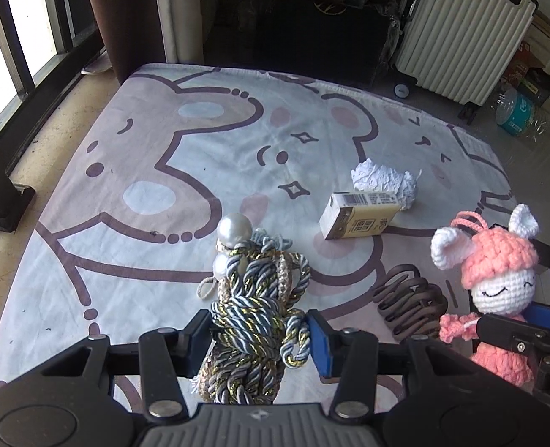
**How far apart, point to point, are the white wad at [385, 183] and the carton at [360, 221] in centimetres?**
Somewhere around 7.0 cm.

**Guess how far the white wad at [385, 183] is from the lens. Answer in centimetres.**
About 35.2 cm from the camera.

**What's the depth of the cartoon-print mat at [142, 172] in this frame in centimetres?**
Roughly 35.6 cm.

